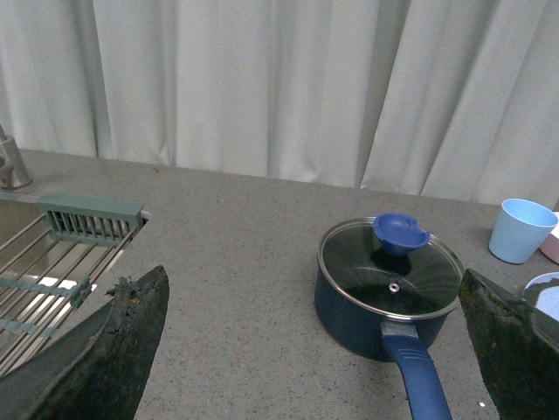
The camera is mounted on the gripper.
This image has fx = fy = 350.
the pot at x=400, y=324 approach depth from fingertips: 0.161 m
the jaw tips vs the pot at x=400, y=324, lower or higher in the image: higher
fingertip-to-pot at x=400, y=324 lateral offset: 0.108 m to the right
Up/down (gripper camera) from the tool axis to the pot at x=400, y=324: down
